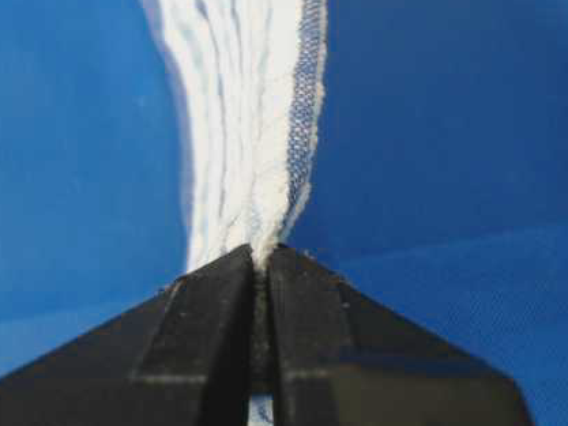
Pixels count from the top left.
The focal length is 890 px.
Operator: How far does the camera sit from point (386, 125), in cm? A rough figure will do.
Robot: 33
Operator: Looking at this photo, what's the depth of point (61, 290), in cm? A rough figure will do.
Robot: 32
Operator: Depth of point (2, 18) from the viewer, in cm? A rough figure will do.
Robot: 38
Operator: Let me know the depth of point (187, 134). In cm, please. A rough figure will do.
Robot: 34
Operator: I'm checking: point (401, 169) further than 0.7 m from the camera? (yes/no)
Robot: No.
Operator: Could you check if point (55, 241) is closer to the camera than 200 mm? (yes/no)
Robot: No.
